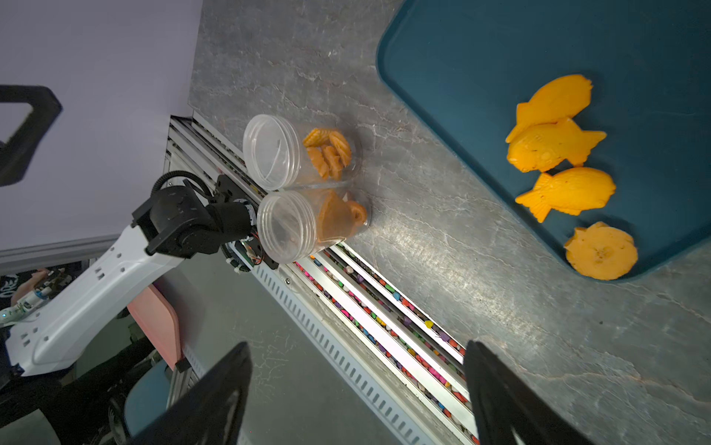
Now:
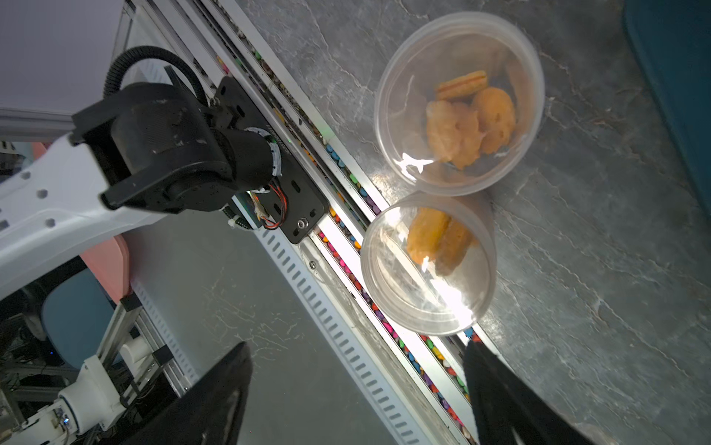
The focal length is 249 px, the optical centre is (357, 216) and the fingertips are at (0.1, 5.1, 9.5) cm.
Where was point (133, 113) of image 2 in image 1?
[158, 203]
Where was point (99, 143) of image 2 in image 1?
[144, 223]
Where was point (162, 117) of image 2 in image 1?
[172, 201]
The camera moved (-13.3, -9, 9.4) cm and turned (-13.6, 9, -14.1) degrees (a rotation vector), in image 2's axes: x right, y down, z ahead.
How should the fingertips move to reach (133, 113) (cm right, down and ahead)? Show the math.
In image 1: (158, 203)
Lens distortion: small
Without the rotation = (158, 203) rotated by (13.6, -9, 14.1) degrees = (85, 68)
Disparity in x = 85 - 133 = -48 px
Pixels from centre = 85 - 357 = -272 px
Depth = (focal length * move right - pixels from centre * move ahead) / disparity = (249 * (-13.3) - (-272) * 9.4) / (-48) = (-3311.7 - (-2556.8)) / (-48) = -754.9 / (-48) = 15.7 cm
Right of the camera ~ -14.2 cm
Down from the camera ~ -6.0 cm
Offset = (right, down, depth) - fingertips = (-14.2, -6.0, 15.7) - (0.1, 5.1, 9.5) = (-14.3, -11.1, 6.2) cm
Is that point where the fingertips would close? no
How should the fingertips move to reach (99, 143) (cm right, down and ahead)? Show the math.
In image 1: (144, 223)
Lens distortion: small, but non-square pixels can throw off triangulation
Estimated depth ~ 16.8 cm
Right of the camera ~ -17.5 cm
Down from the camera ~ -4.6 cm
Offset = (right, down, depth) - fingertips = (-17.5, -4.6, 16.8) - (0.1, 5.1, 9.5) = (-17.6, -9.7, 7.3) cm
Is that point where the fingertips would close? no
